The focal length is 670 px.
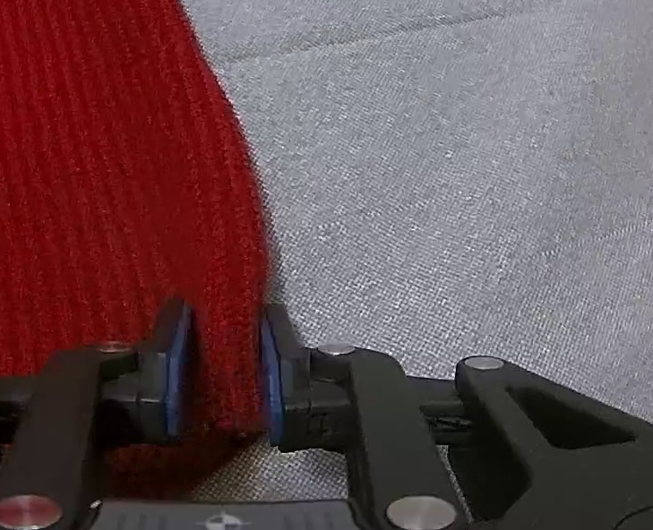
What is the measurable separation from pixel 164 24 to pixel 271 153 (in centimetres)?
4.9

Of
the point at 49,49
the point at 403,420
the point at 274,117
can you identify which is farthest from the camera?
the point at 274,117

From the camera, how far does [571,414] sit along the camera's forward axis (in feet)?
0.277

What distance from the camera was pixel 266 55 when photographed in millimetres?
205

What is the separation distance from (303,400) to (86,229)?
0.083 metres

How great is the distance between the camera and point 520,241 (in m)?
0.192

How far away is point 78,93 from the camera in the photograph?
0.165 metres

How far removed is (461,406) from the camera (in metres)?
0.093

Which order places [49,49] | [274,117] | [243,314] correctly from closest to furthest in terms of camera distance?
[243,314], [49,49], [274,117]

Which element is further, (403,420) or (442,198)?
(442,198)

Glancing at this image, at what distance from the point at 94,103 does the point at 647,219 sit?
171 mm

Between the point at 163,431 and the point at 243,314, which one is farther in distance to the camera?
the point at 243,314

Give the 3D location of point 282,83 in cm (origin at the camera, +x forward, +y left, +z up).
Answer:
(20.1, 1.3, 5.6)

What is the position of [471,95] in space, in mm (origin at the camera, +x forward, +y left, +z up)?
(207, -47, 53)

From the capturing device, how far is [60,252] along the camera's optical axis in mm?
151

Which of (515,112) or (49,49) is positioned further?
(515,112)

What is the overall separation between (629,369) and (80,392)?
0.515 feet

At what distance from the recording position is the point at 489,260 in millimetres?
189

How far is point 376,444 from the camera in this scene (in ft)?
0.248

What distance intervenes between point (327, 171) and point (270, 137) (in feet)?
0.065

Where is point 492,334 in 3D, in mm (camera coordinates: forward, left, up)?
(182, -46, -20)

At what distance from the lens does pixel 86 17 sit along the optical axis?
0.582 feet

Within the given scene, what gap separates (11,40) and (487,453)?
167mm
